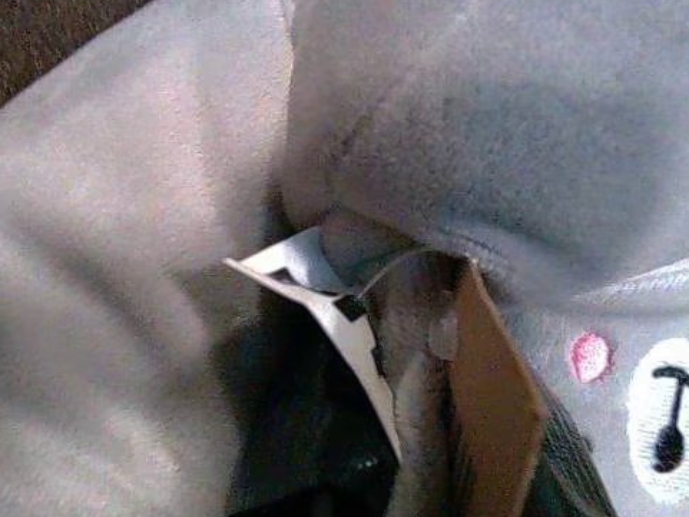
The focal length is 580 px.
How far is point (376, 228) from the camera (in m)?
0.08
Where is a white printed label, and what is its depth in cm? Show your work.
Location: (673, 400)
Edge pixels: (674, 338), (674, 503)
Span in pixels = 503 - 338 = 165 px
True span: about 2.8 cm
Distance from the camera = focal length * true span / span in pixels = 580 * 2.8 / 165 = 9.8 cm
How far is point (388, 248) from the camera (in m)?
0.08
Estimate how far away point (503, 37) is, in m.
0.06
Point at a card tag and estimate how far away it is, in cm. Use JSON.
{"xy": [294, 269], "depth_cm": 8.1}
